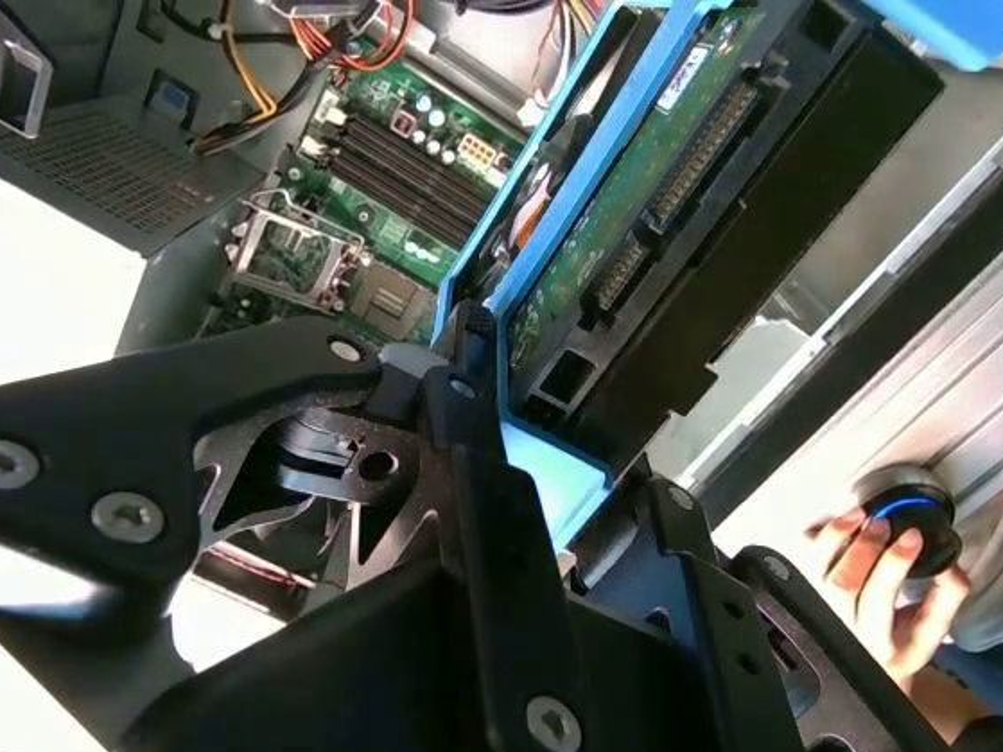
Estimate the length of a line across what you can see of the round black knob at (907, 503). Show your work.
Physical size: about 7.6 cm
Opposite edges: (884, 468), (949, 567)
Apparent size = sqrt((949 - 884)^2 + (567 - 468)^2) = 118 px
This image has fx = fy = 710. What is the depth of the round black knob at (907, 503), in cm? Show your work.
Distance from the camera = focal length * physical size / apparent size = 710 * 7.6 / 118 = 45.7 cm
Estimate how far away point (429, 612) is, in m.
0.079
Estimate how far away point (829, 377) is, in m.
0.269
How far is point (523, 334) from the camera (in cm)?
14.8
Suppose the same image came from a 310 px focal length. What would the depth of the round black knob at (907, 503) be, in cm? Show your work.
Distance from the camera = focal length * physical size / apparent size = 310 * 7.6 / 118 = 20.0 cm
